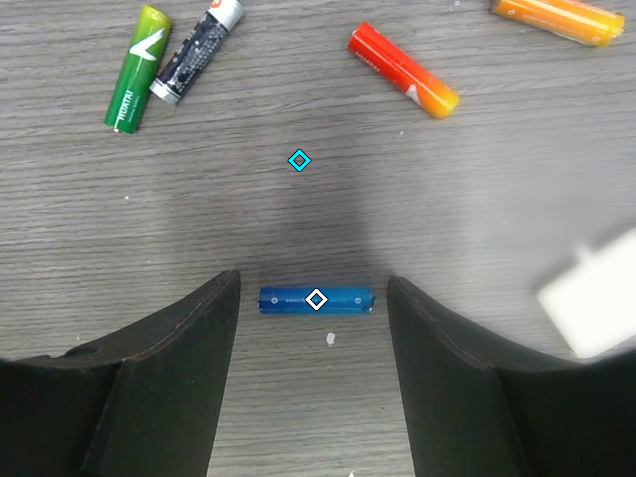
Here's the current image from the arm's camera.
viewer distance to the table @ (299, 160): 14.5 centimetres
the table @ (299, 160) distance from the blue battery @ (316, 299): 5.2 centimetres
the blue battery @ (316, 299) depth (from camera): 14.3 centimetres
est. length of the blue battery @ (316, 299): 4.3 centimetres
